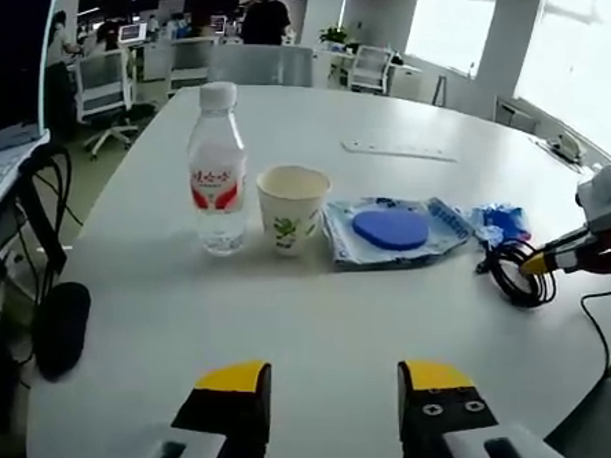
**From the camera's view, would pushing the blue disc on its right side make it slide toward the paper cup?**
yes

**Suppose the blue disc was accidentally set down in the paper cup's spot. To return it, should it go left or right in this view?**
right

